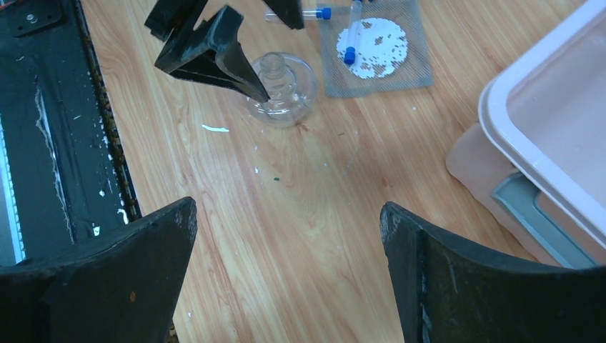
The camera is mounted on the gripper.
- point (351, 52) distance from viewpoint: 13.9 inches
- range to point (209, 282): 12.5 inches
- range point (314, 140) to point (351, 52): 4.4 inches
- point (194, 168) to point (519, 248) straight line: 13.9 inches
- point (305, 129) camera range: 13.8 inches
